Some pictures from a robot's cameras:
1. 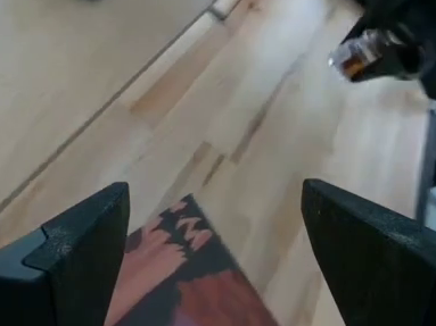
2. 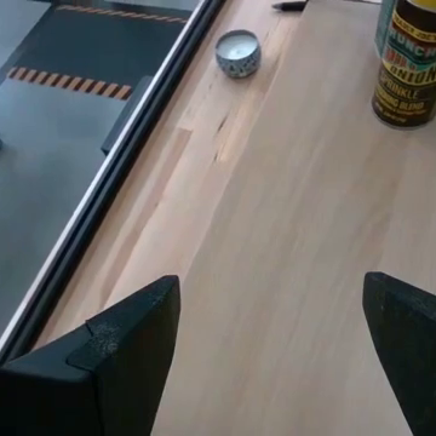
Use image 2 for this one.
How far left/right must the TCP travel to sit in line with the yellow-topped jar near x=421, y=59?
Maybe 10.5 centimeters right.
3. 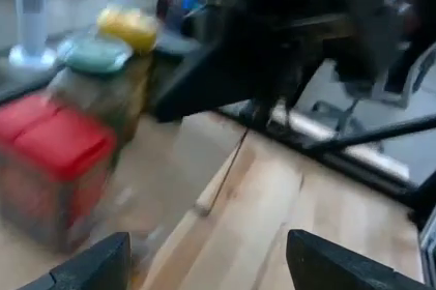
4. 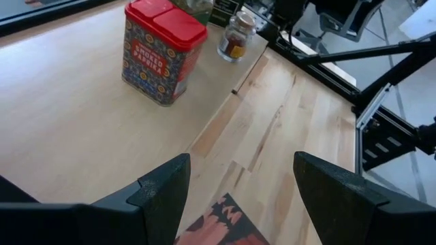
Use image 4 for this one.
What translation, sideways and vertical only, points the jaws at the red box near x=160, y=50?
6.1 centimeters left and 5.1 centimeters up, then it's aligned.
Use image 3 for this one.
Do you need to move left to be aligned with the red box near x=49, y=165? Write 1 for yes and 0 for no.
1
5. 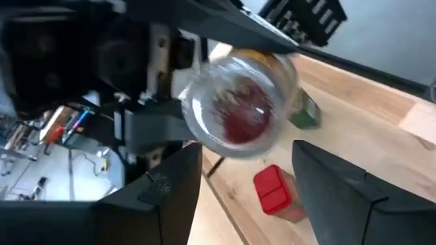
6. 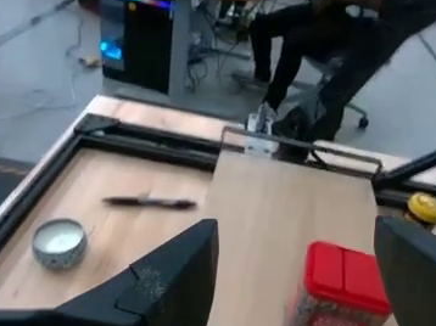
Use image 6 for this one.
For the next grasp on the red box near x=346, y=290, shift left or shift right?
Hmm, right.
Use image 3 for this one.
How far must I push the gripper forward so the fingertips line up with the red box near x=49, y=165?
About 7.4 centimeters.
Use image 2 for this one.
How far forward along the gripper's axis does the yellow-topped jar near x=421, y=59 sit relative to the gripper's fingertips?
Roughly 16.2 centimeters ahead of the tips.
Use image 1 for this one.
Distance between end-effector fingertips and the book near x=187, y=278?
21.0 centimeters from the fingertips.
